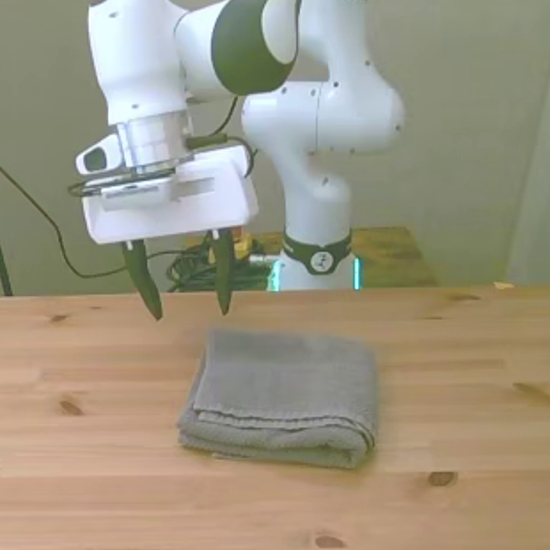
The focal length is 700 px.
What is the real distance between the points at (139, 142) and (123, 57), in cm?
8.2
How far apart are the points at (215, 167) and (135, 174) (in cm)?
8.9
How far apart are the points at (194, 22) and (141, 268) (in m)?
0.267
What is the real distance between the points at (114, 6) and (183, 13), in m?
0.104
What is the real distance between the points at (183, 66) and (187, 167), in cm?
11.0
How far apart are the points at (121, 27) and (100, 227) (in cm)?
21.6
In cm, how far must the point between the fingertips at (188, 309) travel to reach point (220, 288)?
5.8
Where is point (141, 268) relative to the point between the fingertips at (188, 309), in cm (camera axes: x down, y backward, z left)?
-4.7, 0.8, 5.5
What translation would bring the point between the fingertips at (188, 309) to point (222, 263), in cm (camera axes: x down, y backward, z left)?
-4.8, 4.5, -3.9
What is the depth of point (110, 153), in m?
0.740
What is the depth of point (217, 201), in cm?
73.5
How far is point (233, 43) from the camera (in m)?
0.689
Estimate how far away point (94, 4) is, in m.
0.692
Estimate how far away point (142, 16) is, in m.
0.685
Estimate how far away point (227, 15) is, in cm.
69.1
